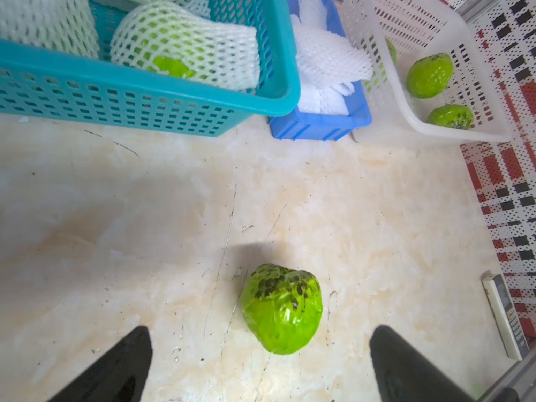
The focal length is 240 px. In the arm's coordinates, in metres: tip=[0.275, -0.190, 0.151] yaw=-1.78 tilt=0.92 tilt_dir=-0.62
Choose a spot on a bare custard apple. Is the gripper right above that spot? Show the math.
Bare custard apple: at (282, 307)
Spot straight below the gripper: (189, 317)
Gap right in the picture ≈ 0.055 m
Gap up in the picture ≈ 0.009 m
Picture right, in the arm's axes = (cos(yaw), sin(yaw)) = (cos(-1.78), sin(-1.78)) = (-0.208, -0.978)
Picture up, in the arm's axes = (-sin(yaw), cos(yaw)) = (0.978, -0.208)
Move = gap right × picture right + gap up × picture up = 0.055 × (-0.208, -0.978) + 0.009 × (0.978, -0.208) = (-0.003, -0.056) m
Target = tip + move = (0.275, -0.190) + (-0.003, -0.056) = (0.272, -0.246) m
Distance to move = √((-0.003)² + (-0.056)²) = 0.056 m
Lined up (within 0.02 m)? 0.056 ≥ 0.02, so no
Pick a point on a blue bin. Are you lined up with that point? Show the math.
Blue bin: at (321, 124)
Spot straight below the gripper: (189, 317)
Gap right in the picture ≈ 0.117 m
Gap up in the picture ≈ 0.190 m
Picture right, in the arm's axes = (cos(yaw), sin(yaw)) = (cos(-1.78), sin(-1.78)) = (-0.208, -0.978)
Picture up, in the arm's axes = (-sin(yaw), cos(yaw)) = (0.978, -0.208)
Move = gap right × picture right + gap up × picture up = 0.117 × (-0.208, -0.978) + 0.190 × (0.978, -0.208) = (0.161, -0.154) m
Target = tip + move = (0.275, -0.190) + (0.161, -0.154) = (0.436, -0.344) m
Distance to move = √(0.161² + (-0.154)²) = 0.223 m
Lined up (within 0.02 m)? 0.223 ≥ 0.02, so no
